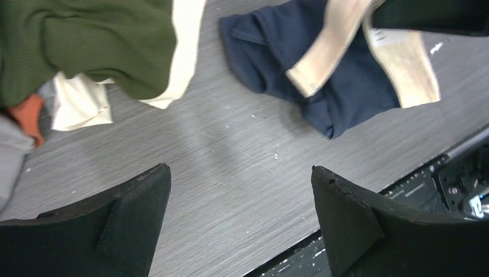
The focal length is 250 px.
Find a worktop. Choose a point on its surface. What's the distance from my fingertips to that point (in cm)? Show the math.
Where the fingertips would meet: at (240, 170), depth ≈ 14.9 cm
Worktop: at (230, 144), depth ≈ 29.5 cm
Forward = object depth - fingertip depth = 29.5 - 14.9 = 14.6 cm
Right of the fingertips ≈ -1.3 cm
Down from the fingertips ≈ -1.3 cm
Distance = √(forward² + right² + down²) = √(14.6² + (-1.3)² + (-1.3)²) = 14.7 cm
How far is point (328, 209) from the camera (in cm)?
11.7
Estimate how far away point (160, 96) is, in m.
0.249
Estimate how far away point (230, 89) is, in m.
0.294
